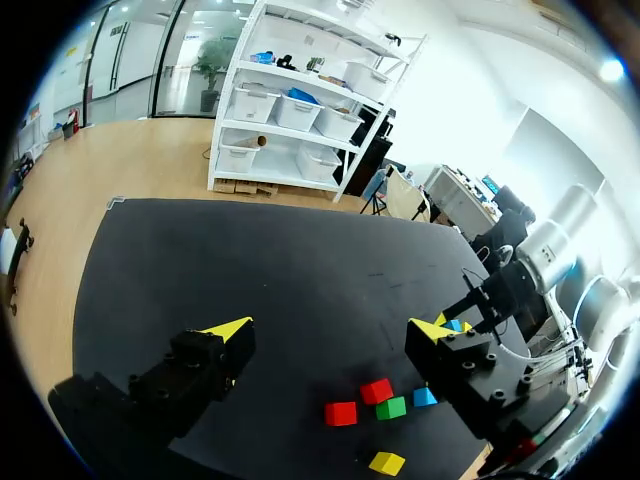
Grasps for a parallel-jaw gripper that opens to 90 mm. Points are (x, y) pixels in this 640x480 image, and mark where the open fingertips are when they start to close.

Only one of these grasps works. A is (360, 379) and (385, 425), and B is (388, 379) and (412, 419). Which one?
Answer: A

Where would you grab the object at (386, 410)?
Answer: [[373, 428], [383, 373]]

